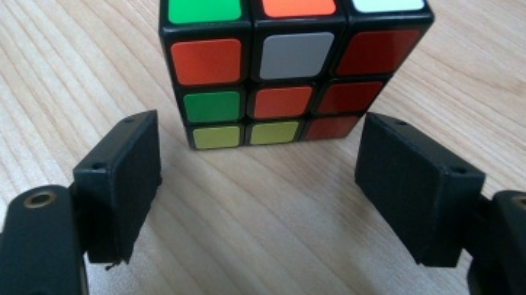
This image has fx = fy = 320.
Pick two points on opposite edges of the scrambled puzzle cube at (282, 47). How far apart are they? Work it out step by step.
Actual size ≈ 5.0 cm
Edges: (163, 47), (413, 47)
Apparent size = 413 - 163 = 250 px
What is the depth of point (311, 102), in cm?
7.8
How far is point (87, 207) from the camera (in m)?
0.062
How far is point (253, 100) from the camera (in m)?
0.076
